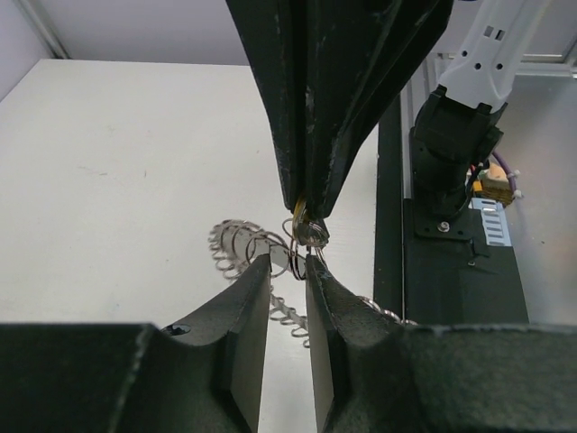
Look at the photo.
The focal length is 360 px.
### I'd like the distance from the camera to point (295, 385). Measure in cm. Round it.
~36 centimeters.

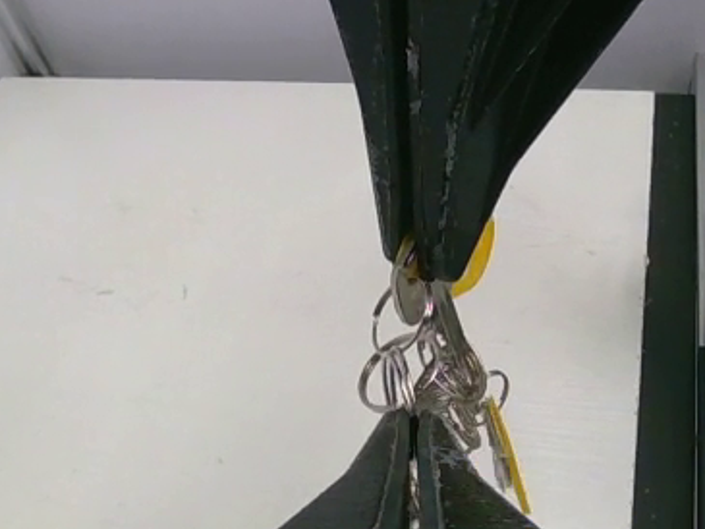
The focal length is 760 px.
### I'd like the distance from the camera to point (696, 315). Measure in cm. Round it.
~51 centimeters.

